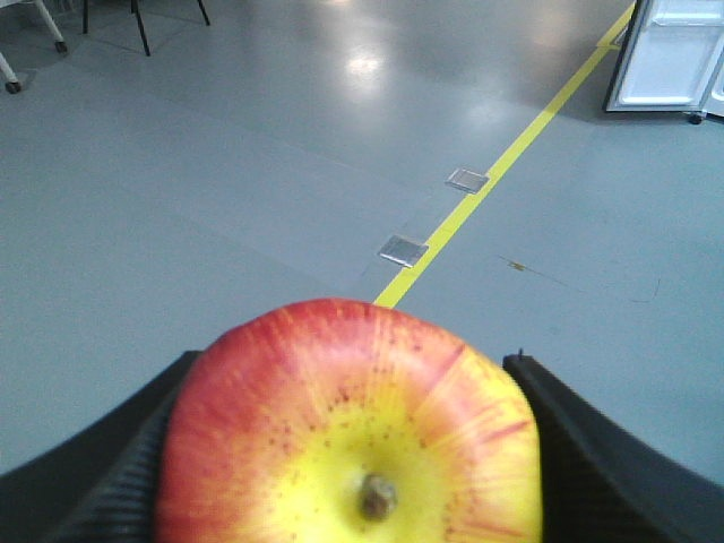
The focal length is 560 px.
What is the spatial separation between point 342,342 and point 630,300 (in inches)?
65.24

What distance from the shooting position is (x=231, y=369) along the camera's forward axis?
0.312ft

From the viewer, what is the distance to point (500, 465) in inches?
3.59

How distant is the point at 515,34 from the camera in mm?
3060

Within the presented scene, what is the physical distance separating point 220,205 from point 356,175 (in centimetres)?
49.8

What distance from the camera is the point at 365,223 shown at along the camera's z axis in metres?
1.832

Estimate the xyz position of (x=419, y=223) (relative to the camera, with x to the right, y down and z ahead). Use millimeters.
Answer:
(194, -98, 1831)

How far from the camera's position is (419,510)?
89 millimetres

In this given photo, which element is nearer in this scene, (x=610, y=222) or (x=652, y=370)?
(x=652, y=370)

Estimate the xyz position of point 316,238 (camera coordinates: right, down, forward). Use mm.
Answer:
(-140, -48, 1775)

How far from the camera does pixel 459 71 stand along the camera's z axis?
2699mm

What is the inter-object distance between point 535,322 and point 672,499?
1.502 meters

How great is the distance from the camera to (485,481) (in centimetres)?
9.0

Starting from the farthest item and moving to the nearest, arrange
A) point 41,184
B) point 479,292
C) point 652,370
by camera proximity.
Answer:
point 41,184
point 479,292
point 652,370

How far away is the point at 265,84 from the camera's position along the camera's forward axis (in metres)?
2.589

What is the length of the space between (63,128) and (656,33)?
7.612ft

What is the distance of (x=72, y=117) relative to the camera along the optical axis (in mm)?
2358

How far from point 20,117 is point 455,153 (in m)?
1.806

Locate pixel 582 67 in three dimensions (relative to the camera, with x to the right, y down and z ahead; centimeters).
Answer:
(107.8, -90.5, 273.2)

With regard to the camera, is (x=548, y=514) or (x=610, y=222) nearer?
(x=548, y=514)

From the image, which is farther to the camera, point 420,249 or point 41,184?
point 41,184

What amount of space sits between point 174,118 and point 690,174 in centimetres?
201.7

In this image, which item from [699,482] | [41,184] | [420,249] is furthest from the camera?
[41,184]
